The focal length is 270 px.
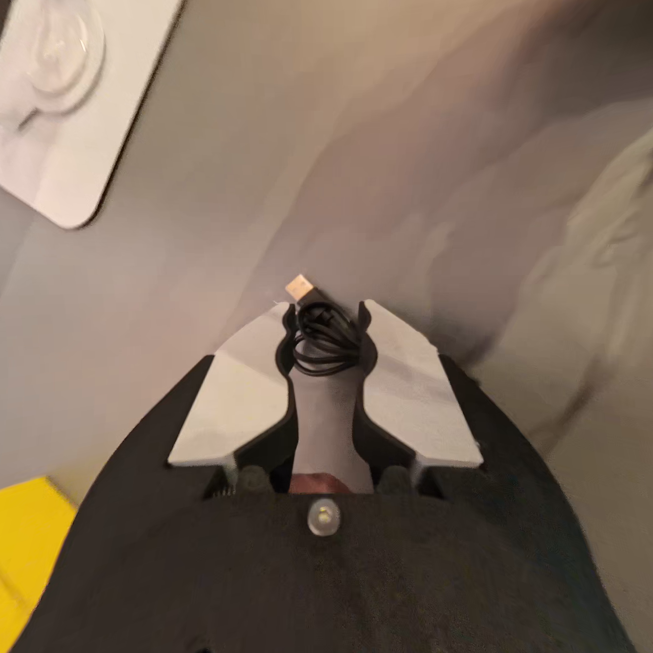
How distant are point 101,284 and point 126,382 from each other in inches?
3.04

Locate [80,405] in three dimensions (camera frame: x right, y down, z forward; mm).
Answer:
(-192, 62, 214)

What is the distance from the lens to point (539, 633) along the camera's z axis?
0.04 metres

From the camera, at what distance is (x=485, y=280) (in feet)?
0.45

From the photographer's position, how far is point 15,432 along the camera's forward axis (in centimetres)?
23.5

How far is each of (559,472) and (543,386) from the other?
1.57 inches

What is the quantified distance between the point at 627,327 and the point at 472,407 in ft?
0.35

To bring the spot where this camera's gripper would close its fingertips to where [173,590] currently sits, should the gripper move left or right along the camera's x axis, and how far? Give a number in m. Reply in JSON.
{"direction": "left", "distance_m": 0.023}

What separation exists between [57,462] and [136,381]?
0.356 ft

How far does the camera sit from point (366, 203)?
0.15 meters

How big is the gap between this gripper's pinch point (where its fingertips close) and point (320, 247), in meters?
0.04

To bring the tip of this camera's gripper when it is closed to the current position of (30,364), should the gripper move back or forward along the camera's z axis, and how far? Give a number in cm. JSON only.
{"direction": "forward", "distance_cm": 8.6}

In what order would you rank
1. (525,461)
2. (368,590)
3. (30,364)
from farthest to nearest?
(30,364), (525,461), (368,590)

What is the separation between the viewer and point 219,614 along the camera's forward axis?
39mm

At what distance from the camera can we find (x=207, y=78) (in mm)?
182

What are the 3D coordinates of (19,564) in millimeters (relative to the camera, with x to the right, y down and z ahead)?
(-189, 147, 169)

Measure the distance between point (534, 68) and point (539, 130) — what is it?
1.20 inches

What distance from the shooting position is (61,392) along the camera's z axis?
219 mm

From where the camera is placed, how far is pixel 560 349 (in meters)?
0.13

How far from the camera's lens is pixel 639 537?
0.389 feet

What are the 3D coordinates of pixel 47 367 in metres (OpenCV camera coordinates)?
(-0.228, 0.033, 0.223)

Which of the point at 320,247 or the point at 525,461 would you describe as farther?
the point at 320,247

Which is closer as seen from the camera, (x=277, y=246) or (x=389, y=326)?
(x=389, y=326)

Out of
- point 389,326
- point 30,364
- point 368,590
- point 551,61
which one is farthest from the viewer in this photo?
point 30,364

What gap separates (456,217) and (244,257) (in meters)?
0.12

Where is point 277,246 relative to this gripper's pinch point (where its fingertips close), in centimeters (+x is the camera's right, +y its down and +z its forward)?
(-3.0, -3.8, 2.5)

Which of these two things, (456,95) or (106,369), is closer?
(456,95)
